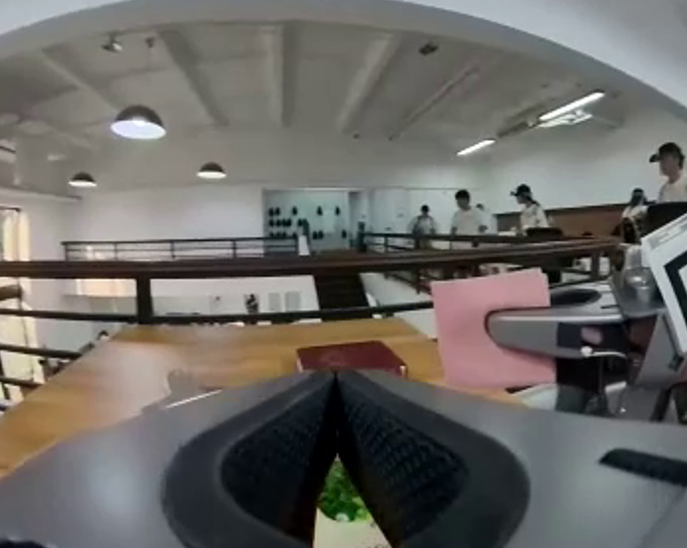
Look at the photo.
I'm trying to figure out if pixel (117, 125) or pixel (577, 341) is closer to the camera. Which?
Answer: pixel (577, 341)
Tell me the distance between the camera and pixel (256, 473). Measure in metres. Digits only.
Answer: 0.069
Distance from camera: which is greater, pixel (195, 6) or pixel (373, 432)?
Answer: pixel (195, 6)
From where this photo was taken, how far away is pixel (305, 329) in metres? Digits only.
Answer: 0.985
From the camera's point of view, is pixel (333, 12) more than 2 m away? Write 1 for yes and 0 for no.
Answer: 0
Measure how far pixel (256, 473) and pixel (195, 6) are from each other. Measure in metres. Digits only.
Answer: 1.532
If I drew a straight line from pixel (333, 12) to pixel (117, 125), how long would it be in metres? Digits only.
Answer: 2.300
